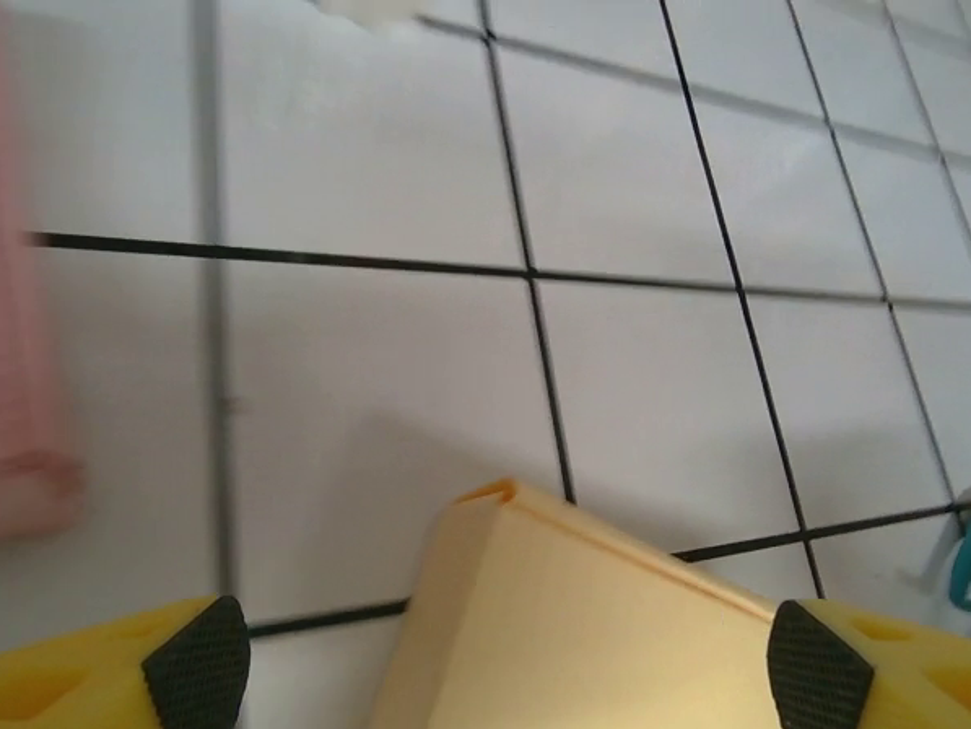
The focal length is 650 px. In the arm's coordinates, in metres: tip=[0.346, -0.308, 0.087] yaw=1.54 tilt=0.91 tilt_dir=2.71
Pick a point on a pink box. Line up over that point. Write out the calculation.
Pink box: at (31, 464)
Where the gripper would land: (359, 629)
Offset right in the picture ≈ -0.070 m
Offset up in the picture ≈ 0.025 m
Picture right, in the arm's axes = (cos(yaw), sin(yaw)) = (cos(1.54), sin(1.54)) = (0.031, 1.000)
Picture up, in the arm's axes = (-sin(yaw), cos(yaw)) = (-1.000, 0.031)
Move = offset right * picture right + offset up * picture up = -0.070 * (0.031, 1.000) + 0.025 * (-1.000, 0.031) = (-0.027, -0.069) m
Target = tip + move = (0.346, -0.308) + (-0.027, -0.069) = (0.319, -0.377) m
Distance to move = sqrt((-0.027)^2 + (-0.069)^2) = 0.074 m
Lined up before moving (within 0.02 m)? 0.074 >= 0.02, so no
